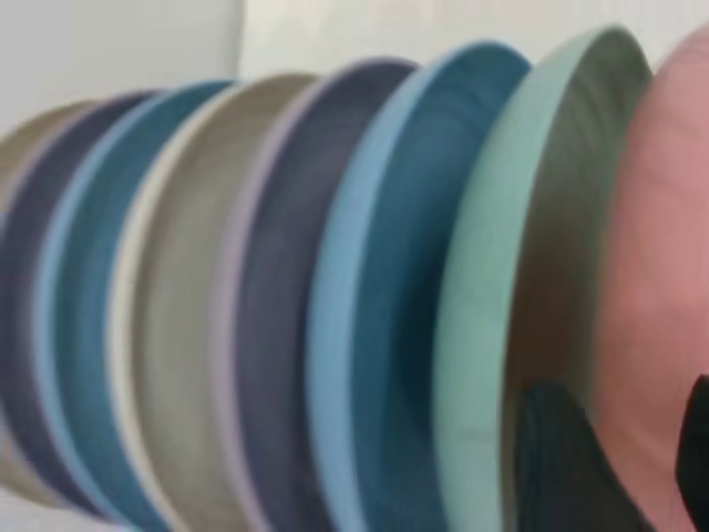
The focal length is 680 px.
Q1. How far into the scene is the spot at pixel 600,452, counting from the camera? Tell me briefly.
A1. Depth: 10.2 centimetres.

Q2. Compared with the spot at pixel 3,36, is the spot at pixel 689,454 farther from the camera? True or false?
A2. False.

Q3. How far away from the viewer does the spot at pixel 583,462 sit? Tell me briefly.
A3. Close to 9.8 centimetres.

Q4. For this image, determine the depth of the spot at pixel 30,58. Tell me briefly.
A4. Estimated at 51.2 centimetres.

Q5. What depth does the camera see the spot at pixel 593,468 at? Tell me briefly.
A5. The spot at pixel 593,468 sits about 9.7 centimetres away.

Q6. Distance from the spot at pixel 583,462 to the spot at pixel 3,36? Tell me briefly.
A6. Close to 57.6 centimetres.

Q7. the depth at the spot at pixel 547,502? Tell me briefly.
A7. 8.8 centimetres.

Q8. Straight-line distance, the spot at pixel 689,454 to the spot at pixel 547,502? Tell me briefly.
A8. My estimate is 3.0 centimetres.

